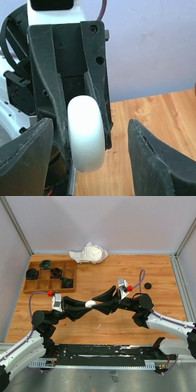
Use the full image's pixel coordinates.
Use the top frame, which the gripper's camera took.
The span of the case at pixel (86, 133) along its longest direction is 4.6cm.
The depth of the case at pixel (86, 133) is 14.0cm.
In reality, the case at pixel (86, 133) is 2.0cm wide.
